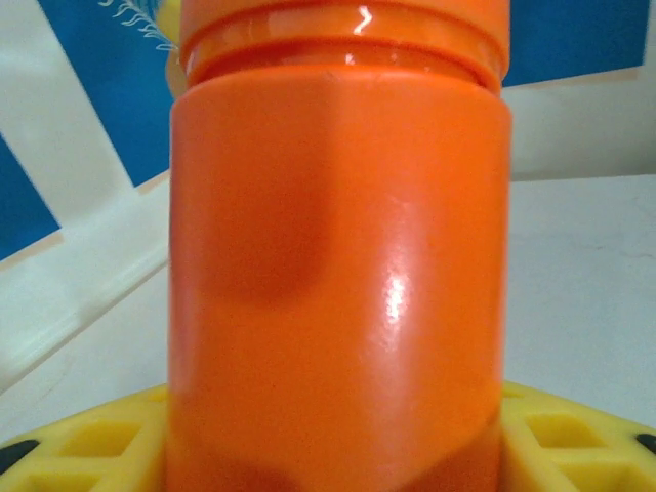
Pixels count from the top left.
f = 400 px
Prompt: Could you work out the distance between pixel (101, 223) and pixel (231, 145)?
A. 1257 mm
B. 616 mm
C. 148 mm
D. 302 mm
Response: B

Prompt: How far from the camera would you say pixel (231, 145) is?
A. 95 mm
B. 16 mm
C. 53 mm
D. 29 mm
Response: C

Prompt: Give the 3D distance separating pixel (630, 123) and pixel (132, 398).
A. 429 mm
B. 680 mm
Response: B

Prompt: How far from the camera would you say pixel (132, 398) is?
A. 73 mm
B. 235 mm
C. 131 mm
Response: A

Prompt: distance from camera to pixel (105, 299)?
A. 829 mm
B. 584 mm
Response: B

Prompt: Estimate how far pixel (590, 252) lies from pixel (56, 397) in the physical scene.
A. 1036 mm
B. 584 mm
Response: B

